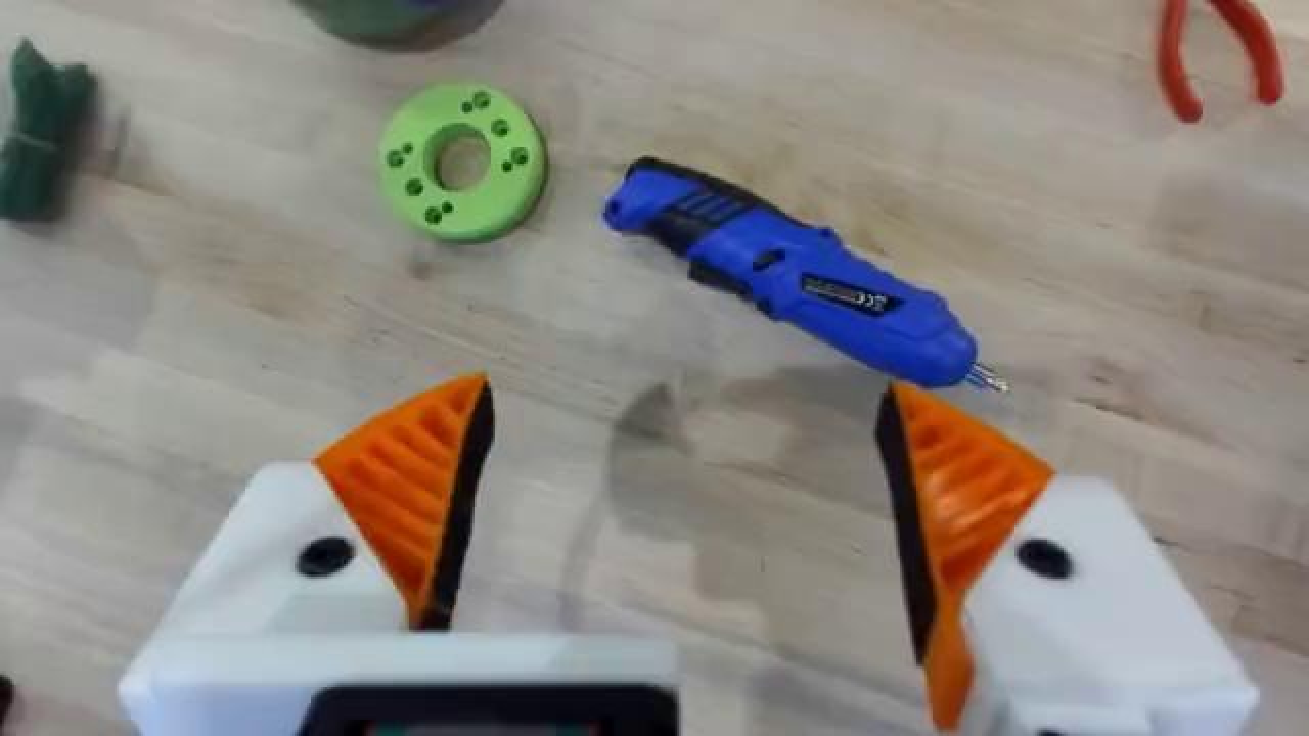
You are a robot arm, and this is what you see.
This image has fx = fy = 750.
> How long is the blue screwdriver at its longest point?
199 mm
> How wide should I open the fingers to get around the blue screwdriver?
51 mm
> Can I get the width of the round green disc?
91 mm
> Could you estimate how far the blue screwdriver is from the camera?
375 mm
